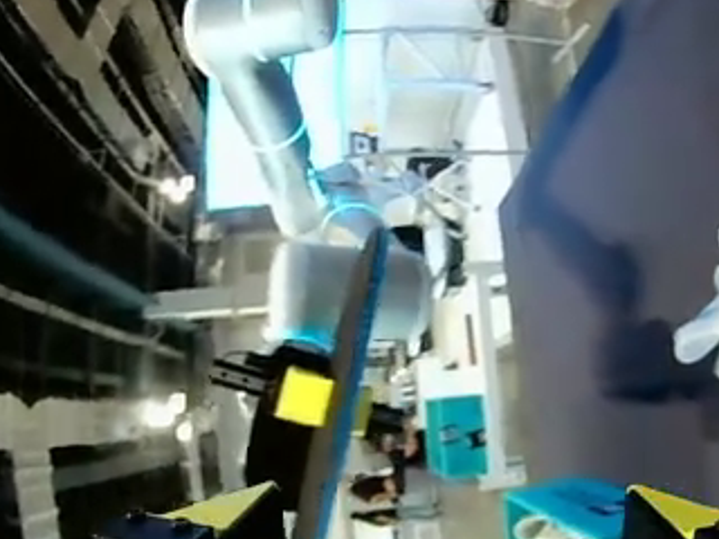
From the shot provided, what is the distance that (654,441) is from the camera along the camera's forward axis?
0.467m

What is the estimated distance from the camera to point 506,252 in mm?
1091

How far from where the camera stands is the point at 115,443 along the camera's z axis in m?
6.131

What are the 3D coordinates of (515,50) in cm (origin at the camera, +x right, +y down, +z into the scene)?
(106.0, -163.6, 309.1)

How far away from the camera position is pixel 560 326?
2.546ft

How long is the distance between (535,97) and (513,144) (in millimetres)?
351

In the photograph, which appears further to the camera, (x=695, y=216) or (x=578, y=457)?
(x=578, y=457)

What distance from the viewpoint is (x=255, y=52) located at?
0.515 m

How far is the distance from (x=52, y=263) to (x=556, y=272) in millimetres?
5925

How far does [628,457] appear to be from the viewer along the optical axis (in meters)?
0.532

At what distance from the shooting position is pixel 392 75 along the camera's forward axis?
3.508m

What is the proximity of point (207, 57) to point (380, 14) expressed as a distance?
334.6cm

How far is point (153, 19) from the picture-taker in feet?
18.285

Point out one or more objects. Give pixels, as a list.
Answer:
- insole (333, 416)

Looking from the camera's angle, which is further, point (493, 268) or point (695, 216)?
point (493, 268)

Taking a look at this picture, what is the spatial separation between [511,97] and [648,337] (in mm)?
2928

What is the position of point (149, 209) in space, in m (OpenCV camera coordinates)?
(-3.274, -0.954, 6.818)

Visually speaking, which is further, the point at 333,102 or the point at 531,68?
the point at 531,68
